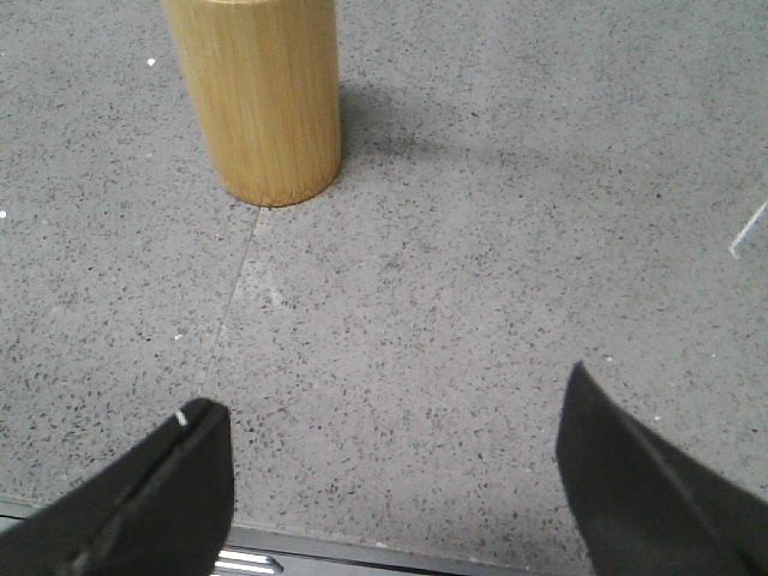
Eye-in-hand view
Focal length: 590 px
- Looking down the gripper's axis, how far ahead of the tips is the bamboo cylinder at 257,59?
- 0.187 meters
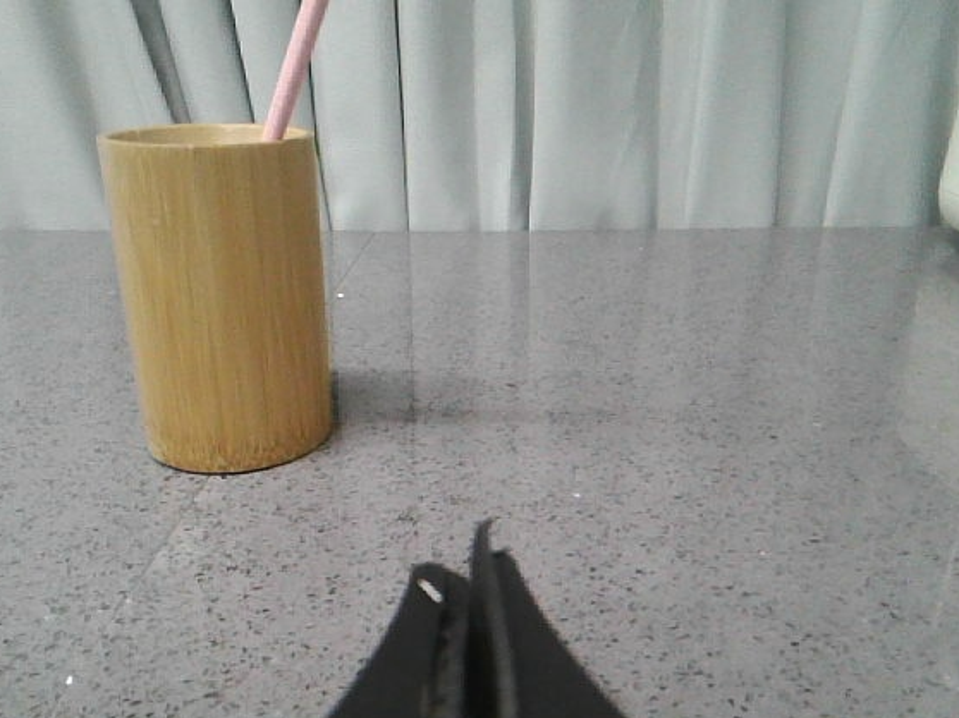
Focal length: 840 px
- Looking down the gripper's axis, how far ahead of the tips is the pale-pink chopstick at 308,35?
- 0.220 meters
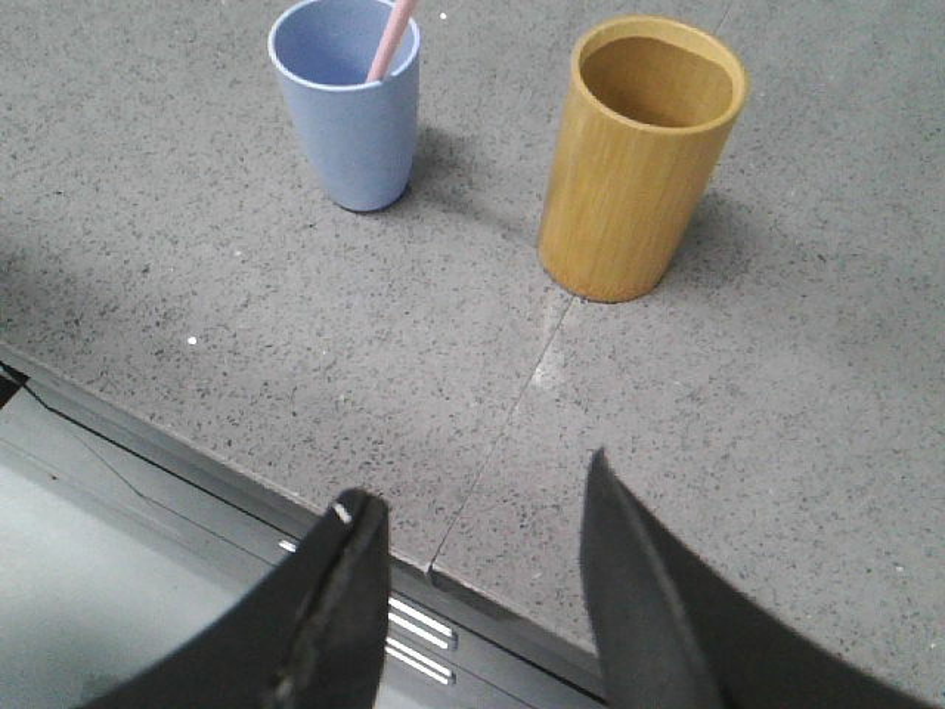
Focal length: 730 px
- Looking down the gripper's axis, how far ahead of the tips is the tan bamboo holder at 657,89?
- 0.304 meters
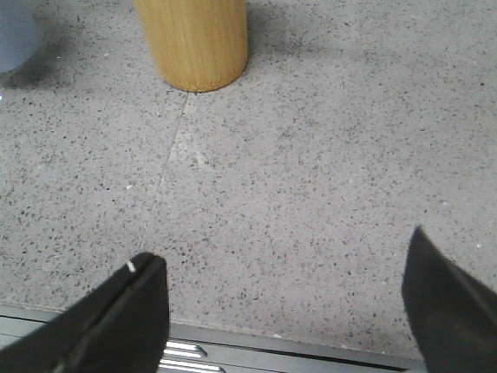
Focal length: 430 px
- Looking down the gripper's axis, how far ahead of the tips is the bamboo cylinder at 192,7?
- 0.197 meters
